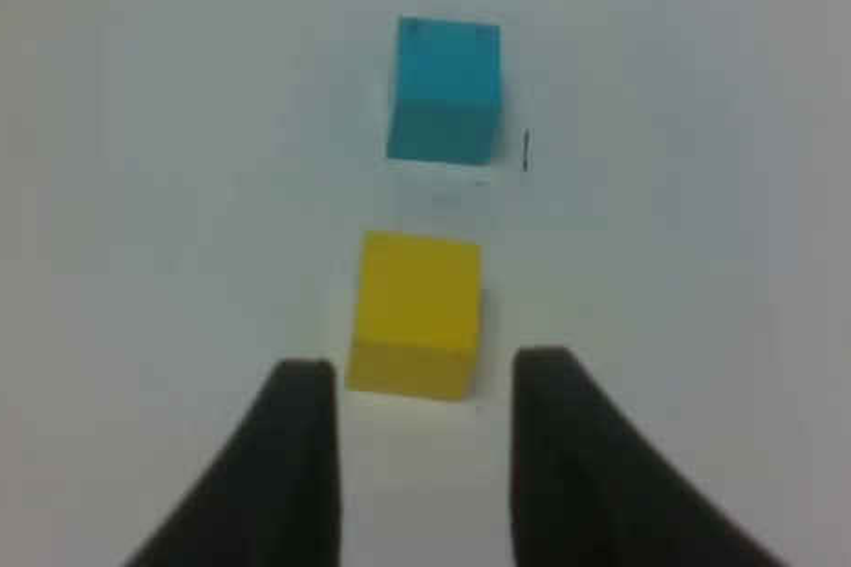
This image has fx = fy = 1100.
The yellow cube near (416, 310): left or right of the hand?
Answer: right
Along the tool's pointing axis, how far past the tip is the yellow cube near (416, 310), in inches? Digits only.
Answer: 8.2
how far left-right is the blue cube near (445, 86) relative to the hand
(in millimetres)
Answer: right by 25
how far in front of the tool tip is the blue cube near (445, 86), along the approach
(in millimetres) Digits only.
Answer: 288
